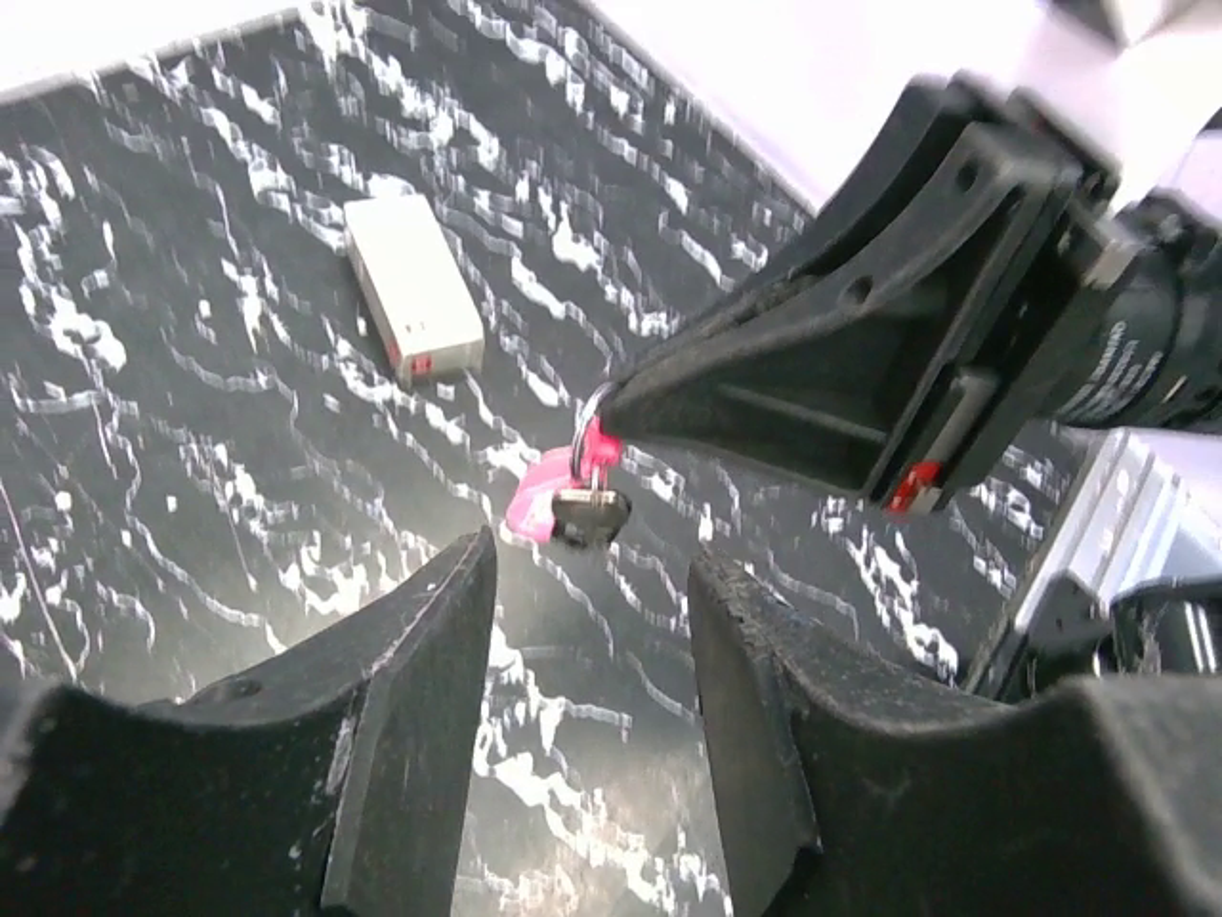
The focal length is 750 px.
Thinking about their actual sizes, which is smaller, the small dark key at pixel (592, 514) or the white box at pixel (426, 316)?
the small dark key
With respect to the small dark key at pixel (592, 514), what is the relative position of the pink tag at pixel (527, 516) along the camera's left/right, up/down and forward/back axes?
left by 2.1 cm / down by 0.1 cm / forward by 0.9 cm
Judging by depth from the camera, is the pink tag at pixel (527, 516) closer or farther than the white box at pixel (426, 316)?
closer
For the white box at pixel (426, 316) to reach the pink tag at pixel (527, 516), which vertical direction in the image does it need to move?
down
